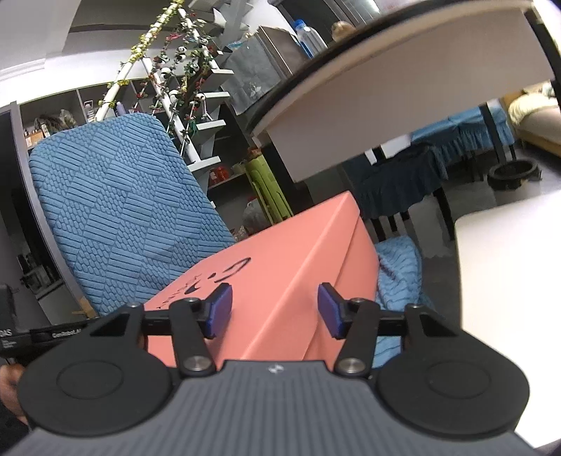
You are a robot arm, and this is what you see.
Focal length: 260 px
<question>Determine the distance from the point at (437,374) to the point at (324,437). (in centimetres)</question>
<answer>3.2 centimetres</answer>
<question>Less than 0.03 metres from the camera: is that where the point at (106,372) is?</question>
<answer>Nope</answer>
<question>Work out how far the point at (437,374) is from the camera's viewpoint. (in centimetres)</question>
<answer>4.7 centimetres</answer>
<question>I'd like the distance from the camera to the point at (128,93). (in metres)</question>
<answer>1.656 metres</answer>
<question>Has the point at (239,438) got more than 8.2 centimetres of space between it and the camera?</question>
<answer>Nope</answer>
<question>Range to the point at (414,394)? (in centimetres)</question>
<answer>4.2 centimetres</answer>
